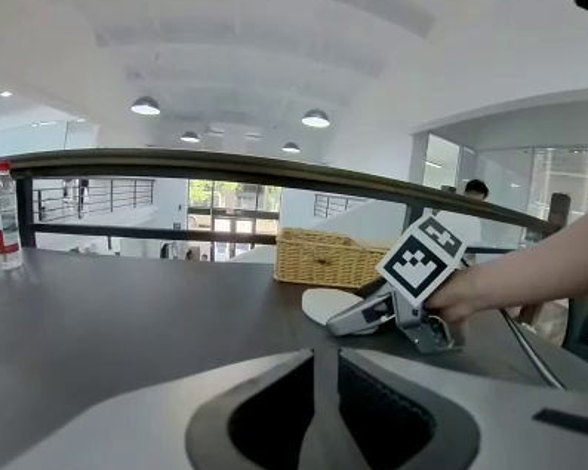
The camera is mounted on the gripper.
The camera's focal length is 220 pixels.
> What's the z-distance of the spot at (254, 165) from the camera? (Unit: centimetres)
61.5 centimeters
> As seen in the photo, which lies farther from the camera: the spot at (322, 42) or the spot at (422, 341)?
The spot at (322, 42)
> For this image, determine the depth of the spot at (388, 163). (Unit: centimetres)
373.7 centimeters
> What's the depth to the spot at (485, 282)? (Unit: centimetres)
19.0 centimeters
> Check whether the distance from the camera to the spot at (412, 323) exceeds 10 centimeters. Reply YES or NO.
YES
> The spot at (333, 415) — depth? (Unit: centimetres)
16.3 centimeters
